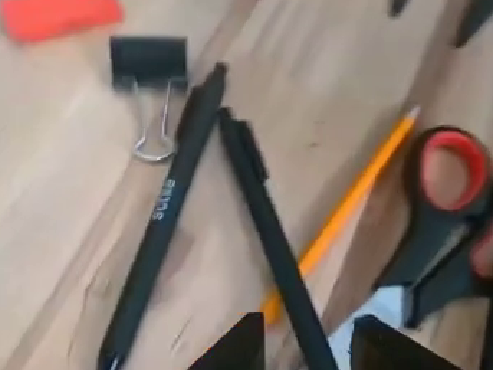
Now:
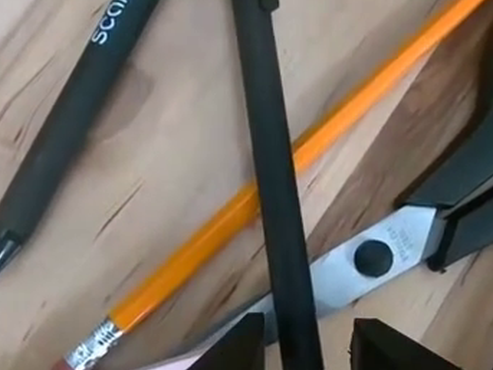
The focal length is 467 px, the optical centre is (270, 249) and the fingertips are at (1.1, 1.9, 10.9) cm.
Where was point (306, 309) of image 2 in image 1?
[330, 364]
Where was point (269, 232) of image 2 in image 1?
[293, 316]
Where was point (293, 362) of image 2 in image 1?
out of view
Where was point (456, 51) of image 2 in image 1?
[387, 181]
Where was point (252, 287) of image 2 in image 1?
[289, 364]
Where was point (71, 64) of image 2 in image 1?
[139, 236]
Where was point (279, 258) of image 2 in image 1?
[304, 332]
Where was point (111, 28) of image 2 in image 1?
[165, 208]
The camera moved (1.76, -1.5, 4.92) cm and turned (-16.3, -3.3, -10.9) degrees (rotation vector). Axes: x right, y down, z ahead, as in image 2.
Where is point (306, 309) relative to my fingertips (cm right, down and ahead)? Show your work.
Same point in image 1: (330, 364)
Lens distortion: small
Corrected for the turn = (330, 364) rotated by (16.3, 3.3, 10.9) degrees = (345, 242)
Parallax in y = 242 − 309 = -67 px
Pixels from centre = 242 − 249 = -7 px
Depth = (focal length × move down − pixels from centre × move ahead) ÷ parallax = (467 × (-1.5) − (-7) × 4.92) ÷ (-67) = (-700.5 − (-34.44)) ÷ (-67) = -666.06 ÷ (-67) = 9.9 cm
Right of the camera = (x − centre x) × depth ÷ focal length = (306 − 270) × 9.9 ÷ 467 = 0.8 cm
Down from the camera = (y − centre y) × depth ÷ focal length = (309 − 249) × 9.9 ÷ 467 = 1.3 cm
Offset = (right, down, depth) − fingertips = (0.8, 1.3, 9.9) − (1.1, 1.9, 10.9) = (-0.3, -0.6, -1.0) cm
Would the fingertips close on that exact spot? yes
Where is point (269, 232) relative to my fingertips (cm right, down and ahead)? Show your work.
Same point in image 1: (293, 316)
Lens distortion: small
Corrected for the turn = (293, 316) rotated by (16.3, 3.3, 10.9) degrees = (320, 189)
Parallax in x = 320 − 269 = 51 px
Pixels from centre = 320 − 270 = 50 px
Depth = (focal length × move right − pixels from centre × move ahead) ÷ parallax = (467 × 1.76 − 50 × 4.92) ÷ 51 = (821.92 − 246) ÷ 51 = 575.92 ÷ 51 = 11.3 cm
Right of the camera = (x − centre x) × depth ÷ focal length = (269 − 270) × 11.3 ÷ 467 = 0.0 cm
Down from the camera = (y − centre y) × depth ÷ focal length = (232 − 249) × 11.3 ÷ 467 = -0.4 cm
Offset = (right, down, depth) − fingertips = (0.0, -0.4, 11.3) − (1.1, 1.9, 10.9) = (-1.1, -2.3, 0.4) cm
Would the fingertips close on that exact spot? no
